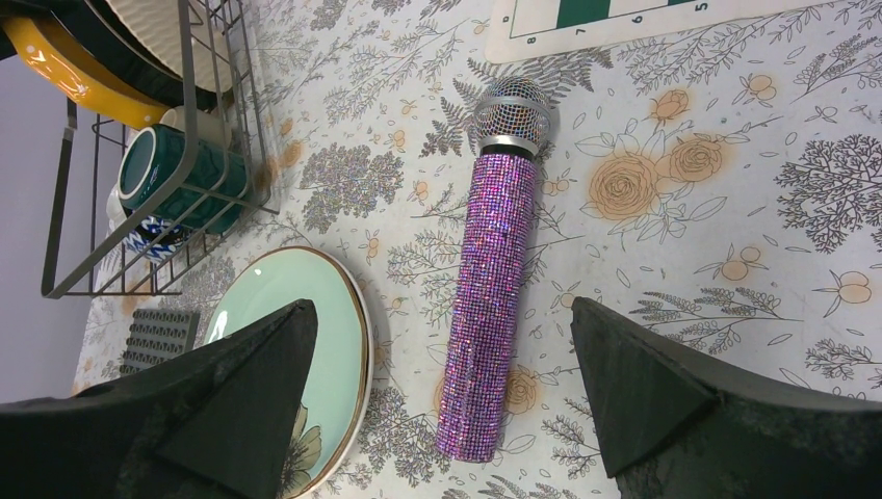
**Is it true that advancing the gripper 10cm would make its fingertips undershoot the plate at (295, 272)? Write 1 for yes and 0 for no.**
1

**I'm trying to figure out the layout here. Is the teal mug on the left or the right of the purple glitter microphone in the photo?**
left

**the move from the plate at (295, 272) to the purple glitter microphone at (513, 114) in camera left/right, up/down, forward/back? (in cm) Use signs: + is right and up and forward.**
(17.1, 10.1, -11.6)

**Starting at the plate at (295, 272) in the picture, would you move down or up to reach the teal mug?**
up

